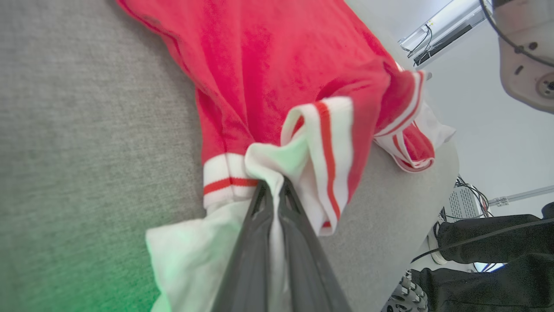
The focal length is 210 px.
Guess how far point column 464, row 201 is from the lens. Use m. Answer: 1.01
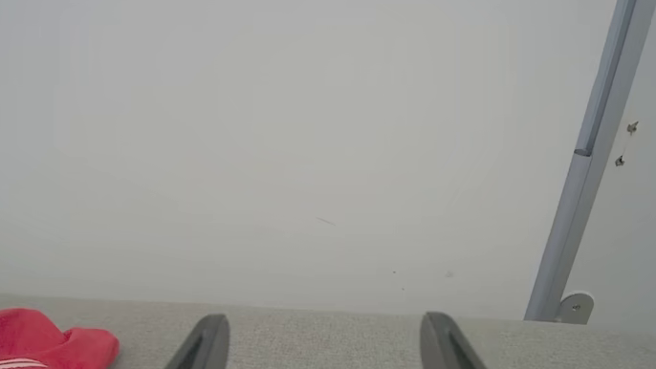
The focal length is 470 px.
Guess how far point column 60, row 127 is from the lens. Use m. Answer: 0.50
